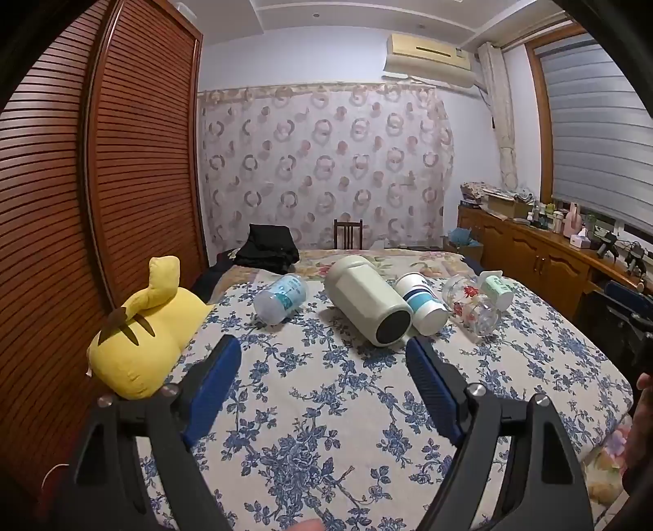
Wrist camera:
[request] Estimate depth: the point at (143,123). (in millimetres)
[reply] 632 millimetres
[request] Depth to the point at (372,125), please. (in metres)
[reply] 1.861 metres
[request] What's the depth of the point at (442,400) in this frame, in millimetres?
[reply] 71 millimetres
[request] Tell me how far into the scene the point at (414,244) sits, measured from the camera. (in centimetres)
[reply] 221.8 centimetres
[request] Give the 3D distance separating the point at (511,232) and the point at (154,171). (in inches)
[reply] 83.4 inches
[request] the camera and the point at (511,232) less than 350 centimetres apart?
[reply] yes
